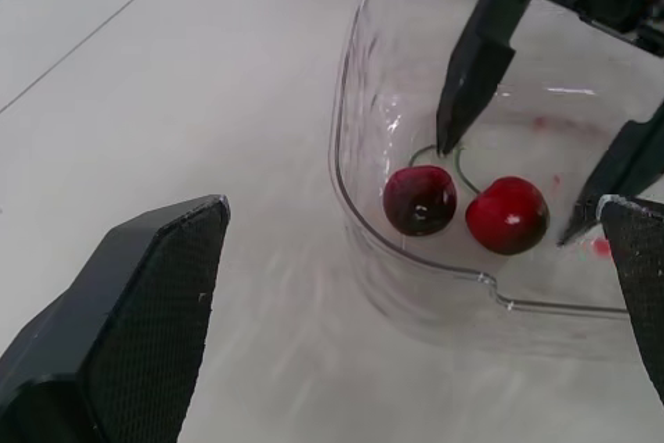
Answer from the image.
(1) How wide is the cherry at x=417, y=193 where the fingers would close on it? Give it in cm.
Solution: About 3.0 centimeters across.
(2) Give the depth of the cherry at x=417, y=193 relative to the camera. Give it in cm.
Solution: 22.1 centimeters.
